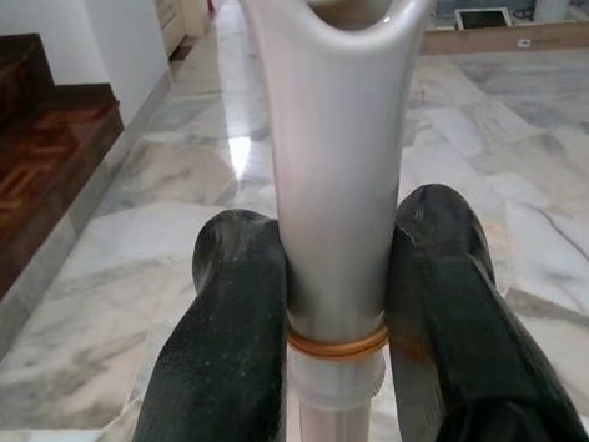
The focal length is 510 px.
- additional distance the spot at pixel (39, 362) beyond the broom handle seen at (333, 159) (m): 0.972
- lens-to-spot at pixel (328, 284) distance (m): 0.087
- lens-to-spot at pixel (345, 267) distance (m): 0.085
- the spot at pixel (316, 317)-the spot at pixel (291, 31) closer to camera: spot at pixel (291, 31)
